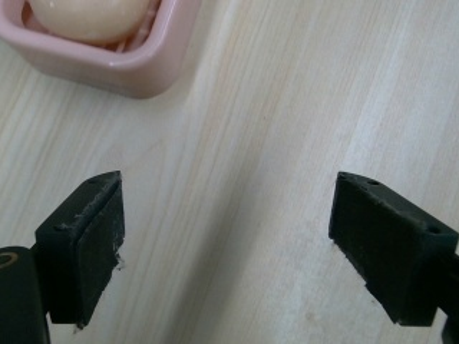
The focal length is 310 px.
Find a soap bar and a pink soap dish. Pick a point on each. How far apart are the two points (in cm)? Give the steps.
Soap bar: pixel (93, 22), depth ≈ 12.7 cm
Pink soap dish: pixel (129, 68), depth ≈ 12.9 cm
Offset in the image plane ≈ 2.3 cm
Depth offset = 12.9 - 12.7 = 0.2 cm
Total distance = √(offset in the image plane² + depth offset²) = √(2.3² + 0.2²) = 2.3 cm
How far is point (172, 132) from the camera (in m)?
0.159
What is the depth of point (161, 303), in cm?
15.2
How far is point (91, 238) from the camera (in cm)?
7.4
